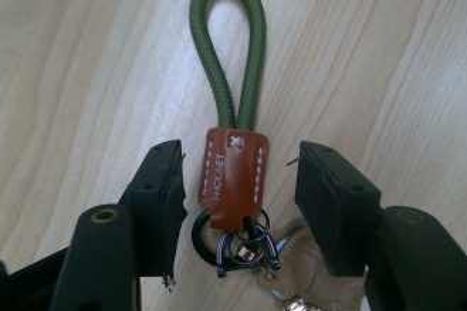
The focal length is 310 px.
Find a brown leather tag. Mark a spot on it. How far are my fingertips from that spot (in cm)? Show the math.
Where the fingertips would meet: at (235, 157), depth ≈ 10.8 cm
Brown leather tag: at (234, 159), depth ≈ 12.1 cm
Ahead = object depth - fingertip depth = 12.1 - 10.8 = 1.3 cm
Right of the fingertips ≈ 0.1 cm
Down from the fingertips ≈ 0.0 cm
Straight-line distance = sqrt(ahead^2 + right^2 + down^2) = sqrt(1.3^2 + 0.1^2 + 0.0^2) = 1.3 cm
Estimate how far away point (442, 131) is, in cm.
12.9
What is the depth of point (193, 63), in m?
0.134
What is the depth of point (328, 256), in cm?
8.5
